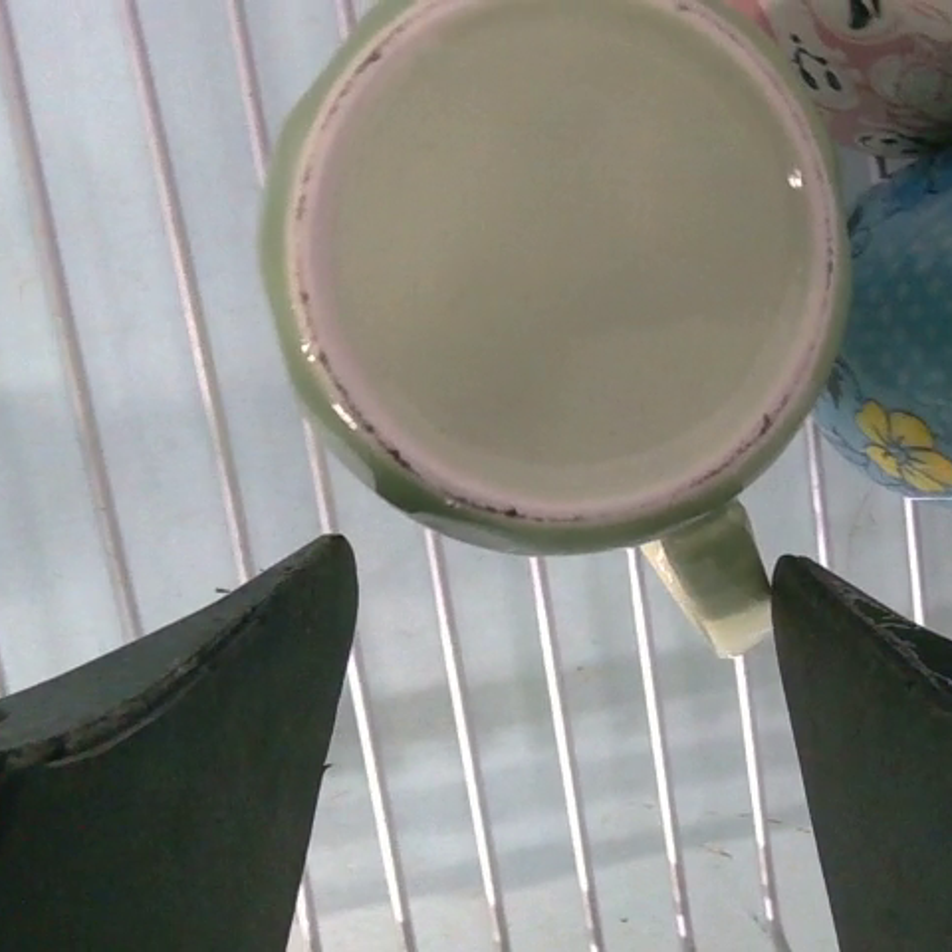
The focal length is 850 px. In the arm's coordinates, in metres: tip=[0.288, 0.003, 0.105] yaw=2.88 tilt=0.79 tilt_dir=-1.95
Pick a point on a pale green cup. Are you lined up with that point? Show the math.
Pale green cup: pixel (558, 237)
Where the gripper would land if lowered vertically: (520, 507)
Gap right in the picture ~ -0.003 m
Gap up in the picture ~ 0.053 m
Picture right, in the arm's axes = (cos(yaw), sin(yaw)) = (cos(2.88), sin(2.88)) = (-0.966, 0.259)
Picture up, in the arm's axes = (-sin(yaw), cos(yaw)) = (-0.259, -0.966)
Move = gap right * picture right + gap up * picture up = -0.003 * (-0.966, 0.259) + 0.053 * (-0.259, -0.966) = (-0.011, -0.052) m
Target = tip + move = (0.288, 0.003) + (-0.011, -0.052) = (0.277, -0.049) m
Distance to move = sqrt((-0.011)**2 + (-0.052)**2) = 0.053 m
Lined up (within 0.02 m)? 0.053 >= 0.02, so no
